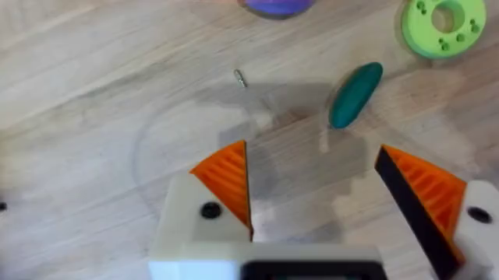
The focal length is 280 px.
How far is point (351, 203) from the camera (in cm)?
36.7
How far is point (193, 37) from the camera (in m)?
0.36
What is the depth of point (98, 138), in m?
0.38
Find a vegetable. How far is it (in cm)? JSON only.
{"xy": [355, 94], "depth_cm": 32.9}
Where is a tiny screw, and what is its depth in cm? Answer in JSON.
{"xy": [239, 78], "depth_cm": 36.1}
